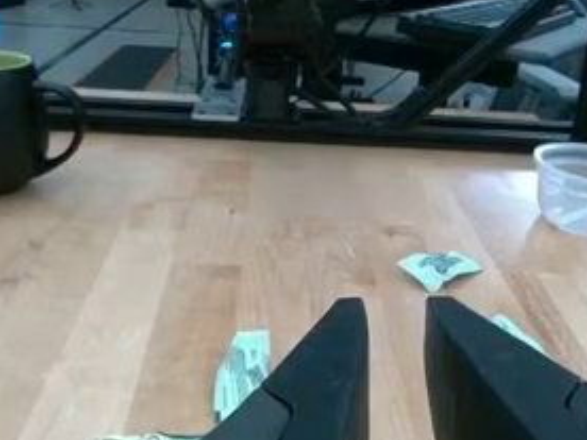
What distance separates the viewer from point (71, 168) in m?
0.632

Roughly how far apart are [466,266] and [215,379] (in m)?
0.216

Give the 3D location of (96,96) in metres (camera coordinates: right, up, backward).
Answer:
(-0.222, 0.141, -0.789)

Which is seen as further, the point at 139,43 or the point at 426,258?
the point at 139,43

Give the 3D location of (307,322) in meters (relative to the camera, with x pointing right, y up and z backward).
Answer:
(0.009, -0.062, -0.427)

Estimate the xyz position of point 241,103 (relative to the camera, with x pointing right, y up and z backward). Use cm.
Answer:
(-5.7, 13.2, -77.2)

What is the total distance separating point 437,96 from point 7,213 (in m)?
0.464

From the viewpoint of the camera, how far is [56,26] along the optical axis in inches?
161.04

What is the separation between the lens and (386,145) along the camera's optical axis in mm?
750

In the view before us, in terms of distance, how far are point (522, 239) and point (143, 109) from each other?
1.402 feet

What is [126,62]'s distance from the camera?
3483mm

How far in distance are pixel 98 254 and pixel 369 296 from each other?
7.57 inches

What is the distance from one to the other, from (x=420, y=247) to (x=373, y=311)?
106 mm

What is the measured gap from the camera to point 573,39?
1.037 metres

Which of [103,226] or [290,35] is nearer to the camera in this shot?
[103,226]

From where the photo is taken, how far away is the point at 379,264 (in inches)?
19.76

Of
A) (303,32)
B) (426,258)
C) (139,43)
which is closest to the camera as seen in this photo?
(426,258)

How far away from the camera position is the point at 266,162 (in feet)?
2.232

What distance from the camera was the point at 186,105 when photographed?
778 mm

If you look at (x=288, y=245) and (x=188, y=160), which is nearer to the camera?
(x=288, y=245)

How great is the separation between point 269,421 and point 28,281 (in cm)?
42.3

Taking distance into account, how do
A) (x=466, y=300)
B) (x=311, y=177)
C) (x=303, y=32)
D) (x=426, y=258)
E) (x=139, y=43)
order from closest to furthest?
(x=466, y=300) → (x=426, y=258) → (x=311, y=177) → (x=303, y=32) → (x=139, y=43)

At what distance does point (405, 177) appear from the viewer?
2.182 ft
